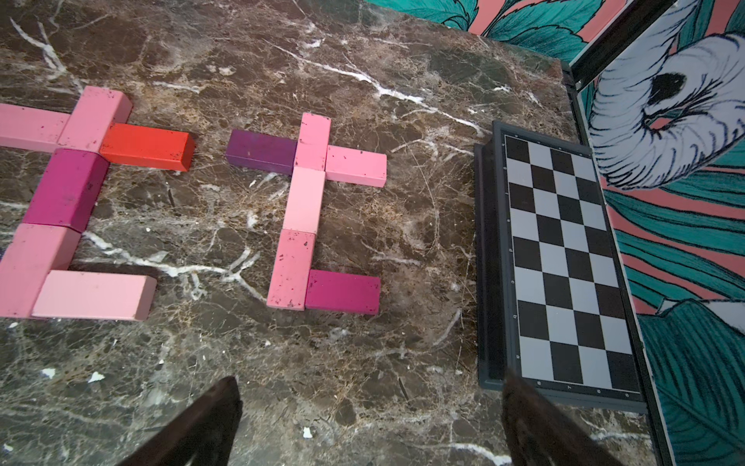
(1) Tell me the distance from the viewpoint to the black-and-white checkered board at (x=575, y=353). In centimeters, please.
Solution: 21.8
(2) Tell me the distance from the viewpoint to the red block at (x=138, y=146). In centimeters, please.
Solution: 21.9
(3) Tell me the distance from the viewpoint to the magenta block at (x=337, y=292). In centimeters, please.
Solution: 21.6
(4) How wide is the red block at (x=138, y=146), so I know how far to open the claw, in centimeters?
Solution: 3.2
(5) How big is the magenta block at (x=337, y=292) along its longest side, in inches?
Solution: 2.4
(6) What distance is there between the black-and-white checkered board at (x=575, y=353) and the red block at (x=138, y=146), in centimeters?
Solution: 40.1
